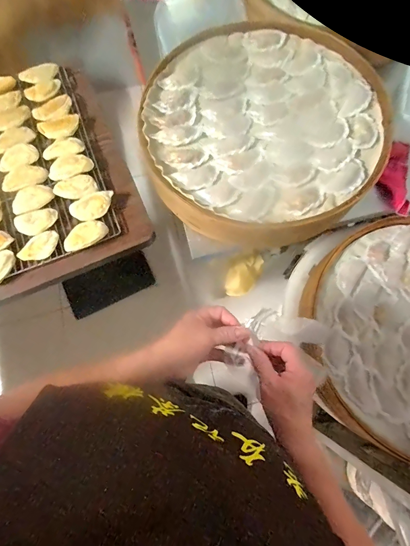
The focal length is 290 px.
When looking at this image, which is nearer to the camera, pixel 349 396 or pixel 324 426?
pixel 349 396

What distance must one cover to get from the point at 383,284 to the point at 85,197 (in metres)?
0.691

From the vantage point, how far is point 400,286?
64.9cm

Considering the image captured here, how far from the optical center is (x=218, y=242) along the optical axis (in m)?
0.628

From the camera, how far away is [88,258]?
0.639m

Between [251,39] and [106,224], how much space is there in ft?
1.756

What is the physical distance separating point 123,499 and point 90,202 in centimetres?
56.0

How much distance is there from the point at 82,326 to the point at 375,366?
1191 millimetres

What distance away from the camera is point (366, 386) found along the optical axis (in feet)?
1.965

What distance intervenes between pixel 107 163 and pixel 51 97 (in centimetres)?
23.5

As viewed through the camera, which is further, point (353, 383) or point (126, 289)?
point (126, 289)

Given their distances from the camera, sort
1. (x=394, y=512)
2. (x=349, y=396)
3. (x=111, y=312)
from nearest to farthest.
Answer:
(x=349, y=396) < (x=394, y=512) < (x=111, y=312)

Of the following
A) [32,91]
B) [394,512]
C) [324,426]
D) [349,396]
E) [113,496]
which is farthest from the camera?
[324,426]

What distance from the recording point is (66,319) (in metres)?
1.341

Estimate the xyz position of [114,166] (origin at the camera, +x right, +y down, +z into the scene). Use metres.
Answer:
(-0.221, -0.262, 0.718)

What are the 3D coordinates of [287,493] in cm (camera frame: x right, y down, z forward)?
(7.9, 21.3, 28.3)

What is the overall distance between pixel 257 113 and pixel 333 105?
15.8 centimetres

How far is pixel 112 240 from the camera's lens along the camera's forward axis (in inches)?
25.49

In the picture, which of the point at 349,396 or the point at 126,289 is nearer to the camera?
the point at 349,396

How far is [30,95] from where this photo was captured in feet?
2.445

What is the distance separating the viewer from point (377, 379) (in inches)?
23.85

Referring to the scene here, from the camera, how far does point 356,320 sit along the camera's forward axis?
628mm

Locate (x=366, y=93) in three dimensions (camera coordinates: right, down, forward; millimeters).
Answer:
(335, -374, 608)
